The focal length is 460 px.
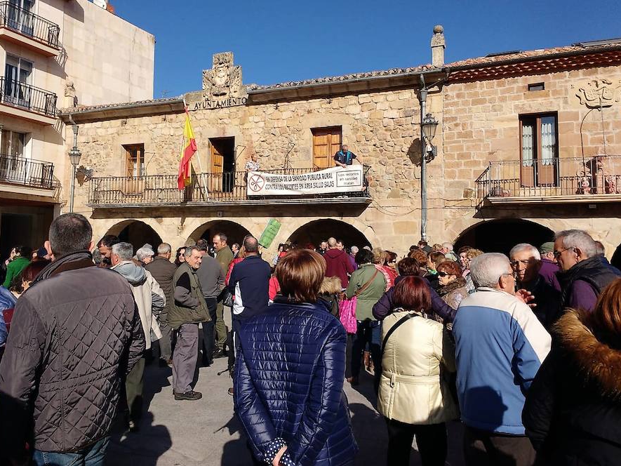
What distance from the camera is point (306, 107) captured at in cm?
1352

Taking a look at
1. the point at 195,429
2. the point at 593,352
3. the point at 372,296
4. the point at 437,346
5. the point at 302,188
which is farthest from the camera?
the point at 302,188

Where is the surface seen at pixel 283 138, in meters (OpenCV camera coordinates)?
(-0.81, -2.81, 13.80)

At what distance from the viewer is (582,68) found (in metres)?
10.8

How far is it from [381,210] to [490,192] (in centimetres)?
277

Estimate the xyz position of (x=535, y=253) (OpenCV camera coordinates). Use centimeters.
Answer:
(198, 18, 410)

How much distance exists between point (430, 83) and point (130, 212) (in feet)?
33.9

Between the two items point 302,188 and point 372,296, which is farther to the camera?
point 302,188

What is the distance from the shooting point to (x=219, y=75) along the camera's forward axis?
48.2ft

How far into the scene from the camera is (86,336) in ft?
7.29

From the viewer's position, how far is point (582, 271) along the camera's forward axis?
3.03 m

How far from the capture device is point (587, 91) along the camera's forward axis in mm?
10815

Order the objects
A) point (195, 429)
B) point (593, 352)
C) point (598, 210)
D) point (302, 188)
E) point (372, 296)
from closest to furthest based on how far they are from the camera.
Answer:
point (593, 352), point (195, 429), point (372, 296), point (598, 210), point (302, 188)

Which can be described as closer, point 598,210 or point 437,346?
point 437,346

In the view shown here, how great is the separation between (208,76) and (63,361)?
14.0 meters

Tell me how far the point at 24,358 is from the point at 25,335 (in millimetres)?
99

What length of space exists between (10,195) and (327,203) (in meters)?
11.0

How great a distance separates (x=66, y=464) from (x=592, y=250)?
349 centimetres

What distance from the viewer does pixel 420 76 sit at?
1187 centimetres

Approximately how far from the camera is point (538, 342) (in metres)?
2.43

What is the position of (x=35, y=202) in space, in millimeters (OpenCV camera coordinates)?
(-10136, -1126, 17117)

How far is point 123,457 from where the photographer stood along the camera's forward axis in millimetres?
3802

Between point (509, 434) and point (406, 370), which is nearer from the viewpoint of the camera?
point (509, 434)
